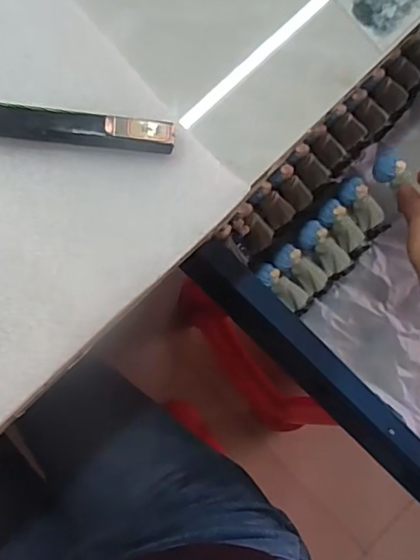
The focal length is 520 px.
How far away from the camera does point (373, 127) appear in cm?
53.2

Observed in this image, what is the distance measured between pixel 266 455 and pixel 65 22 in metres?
0.921

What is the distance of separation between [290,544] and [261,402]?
524 millimetres

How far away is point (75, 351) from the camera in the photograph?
9.83 inches

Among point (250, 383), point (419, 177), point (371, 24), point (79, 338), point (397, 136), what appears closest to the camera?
point (79, 338)

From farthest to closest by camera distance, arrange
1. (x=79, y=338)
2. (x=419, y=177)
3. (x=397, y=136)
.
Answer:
(x=397, y=136) → (x=419, y=177) → (x=79, y=338)

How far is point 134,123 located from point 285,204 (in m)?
0.248

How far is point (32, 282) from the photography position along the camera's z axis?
254 mm

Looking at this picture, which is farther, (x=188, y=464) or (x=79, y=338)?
(x=188, y=464)

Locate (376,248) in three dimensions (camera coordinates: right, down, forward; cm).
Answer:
(16.6, -2.8, 53.4)

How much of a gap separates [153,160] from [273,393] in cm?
71.4

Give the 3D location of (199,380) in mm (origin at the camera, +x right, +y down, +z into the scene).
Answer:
(-22, 212, 1049)

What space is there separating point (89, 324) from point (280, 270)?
27.3cm

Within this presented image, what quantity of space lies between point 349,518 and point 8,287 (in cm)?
96.7

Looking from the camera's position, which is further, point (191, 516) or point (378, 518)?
point (378, 518)

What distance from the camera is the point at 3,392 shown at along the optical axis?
24.4 centimetres

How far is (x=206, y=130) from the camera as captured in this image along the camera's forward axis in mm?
288

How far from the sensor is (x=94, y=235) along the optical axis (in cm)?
26.5

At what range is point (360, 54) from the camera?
0.319 meters

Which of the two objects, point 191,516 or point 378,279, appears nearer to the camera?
point 191,516

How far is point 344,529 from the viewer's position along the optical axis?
3.321 feet

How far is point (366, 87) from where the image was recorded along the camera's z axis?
54.5 centimetres

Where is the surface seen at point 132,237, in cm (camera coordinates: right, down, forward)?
(-4.0, -2.0, 26.7)
